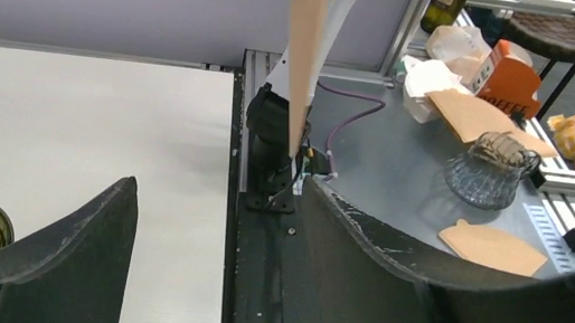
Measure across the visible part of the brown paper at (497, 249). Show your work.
True size: about 14.4 cm
Opposite edges: (442, 231), (542, 264)
Size in the image = sqrt((542 - 442)^2 + (264 - 231)^2) = 105 px
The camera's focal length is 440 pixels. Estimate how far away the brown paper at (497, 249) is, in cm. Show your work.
Distance from the camera = focal length * true size / size in the image = 440 * 14.4 / 105 = 60.3 cm
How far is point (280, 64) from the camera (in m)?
0.583
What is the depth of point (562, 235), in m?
0.671
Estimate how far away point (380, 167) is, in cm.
73.0
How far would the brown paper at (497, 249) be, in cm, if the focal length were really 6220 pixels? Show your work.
Distance from the camera = focal length * true size / size in the image = 6220 * 14.4 / 105 = 853.0 cm
